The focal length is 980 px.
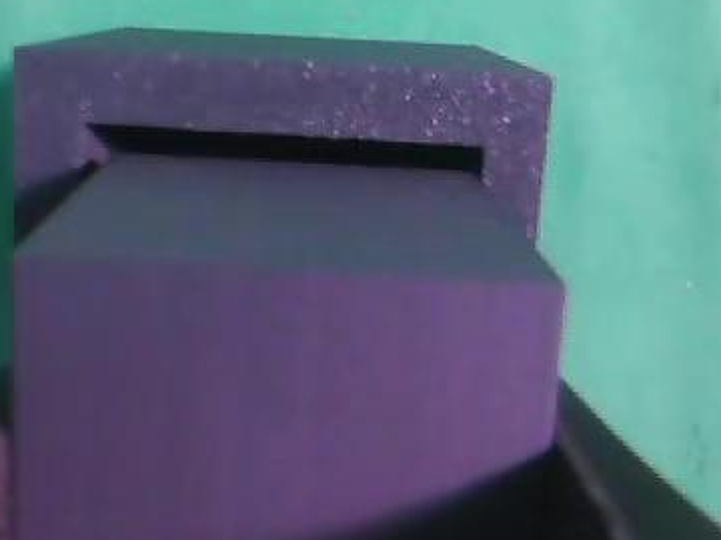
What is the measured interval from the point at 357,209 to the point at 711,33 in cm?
14.1

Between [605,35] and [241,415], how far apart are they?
0.529ft

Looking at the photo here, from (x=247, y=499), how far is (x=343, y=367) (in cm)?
1.6

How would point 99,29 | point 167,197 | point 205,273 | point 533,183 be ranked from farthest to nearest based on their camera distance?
1. point 99,29
2. point 533,183
3. point 167,197
4. point 205,273

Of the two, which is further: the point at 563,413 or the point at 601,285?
the point at 601,285

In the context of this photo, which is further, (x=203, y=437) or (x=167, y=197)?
(x=167, y=197)

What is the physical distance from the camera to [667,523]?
0.090 metres

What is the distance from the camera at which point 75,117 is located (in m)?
0.146

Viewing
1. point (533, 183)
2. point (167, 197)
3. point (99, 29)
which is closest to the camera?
point (167, 197)

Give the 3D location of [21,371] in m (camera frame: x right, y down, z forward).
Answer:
(-0.033, 0.010, 0.095)

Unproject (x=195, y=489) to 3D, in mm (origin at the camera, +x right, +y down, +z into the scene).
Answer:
(-16, 21, 98)

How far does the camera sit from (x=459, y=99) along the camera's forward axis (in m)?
0.145

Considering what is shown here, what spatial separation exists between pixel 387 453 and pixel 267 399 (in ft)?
0.042

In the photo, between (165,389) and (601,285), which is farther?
(601,285)

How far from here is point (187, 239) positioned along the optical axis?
0.100 meters

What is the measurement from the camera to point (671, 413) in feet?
0.826

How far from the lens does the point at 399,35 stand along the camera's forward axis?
0.726 ft

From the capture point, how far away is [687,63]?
0.228 meters

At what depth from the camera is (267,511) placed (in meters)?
0.099

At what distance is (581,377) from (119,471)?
17.0cm

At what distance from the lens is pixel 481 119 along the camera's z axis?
0.478 feet

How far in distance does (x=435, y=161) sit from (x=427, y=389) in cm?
6.5

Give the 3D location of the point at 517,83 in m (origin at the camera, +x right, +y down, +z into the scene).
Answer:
(0.023, -0.027, 0.144)
